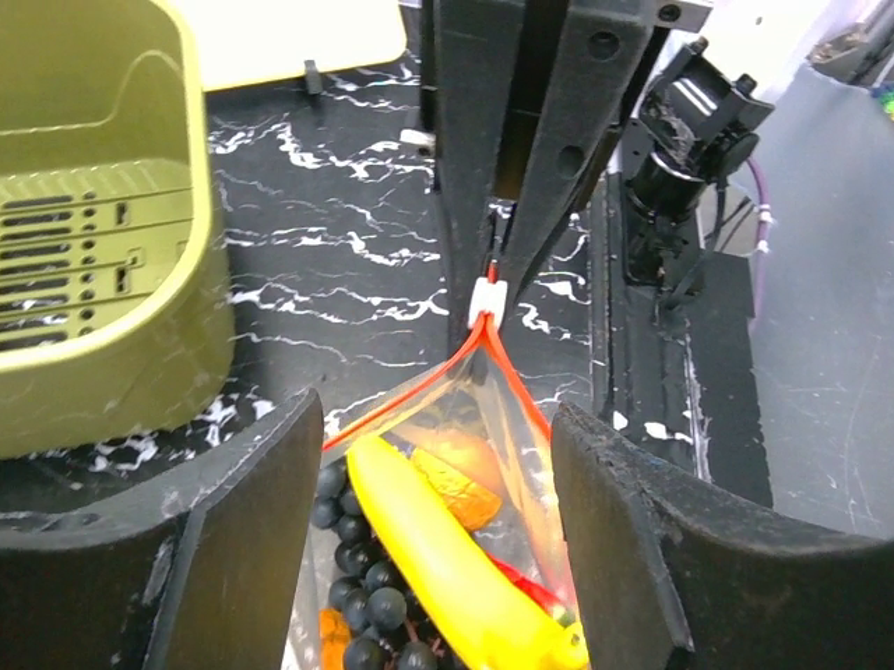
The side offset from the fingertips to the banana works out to 2.7 centimeters to the right.
